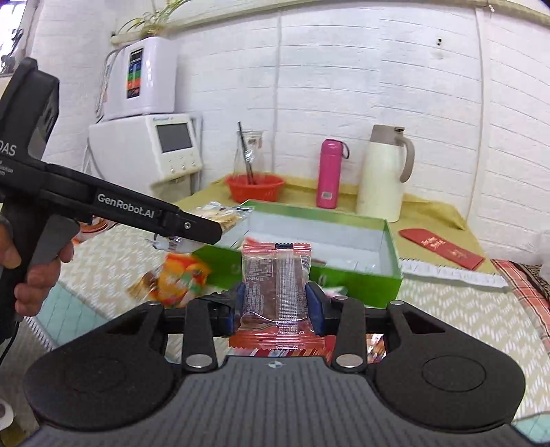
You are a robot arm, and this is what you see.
(1) Tell me the distance between the point at <257, 326> and the point at <172, 60>. Use inches. Roughly is fine. Digits only.
Solution: 37
(2) Less than 50 in from the camera: is that where the point at <124, 238> is?
Solution: Yes.
(3) Distance to the point at <172, 60> exceeds distance to the point at <259, 313> by how much? Use inches. Roughly is fine. Digits only.
Solution: 23
(4) Determine whether the point at <296, 87> or the point at <414, 423> is closer to the camera.
Solution: point at <414, 423>
(5) What's the z-distance of the point at <257, 326> from the camera? Use inches. Roughly is fine. Digits only.
Solution: 5
(6) How far is the point at <291, 306> from where the picture was taken? Use inches. Roughly is fine. Digits only.
Solution: 5
(7) How much is the distance from the point at <414, 423> to the point at <259, 313>? Use inches. Roughly is fine. Digits only.
Solution: 4
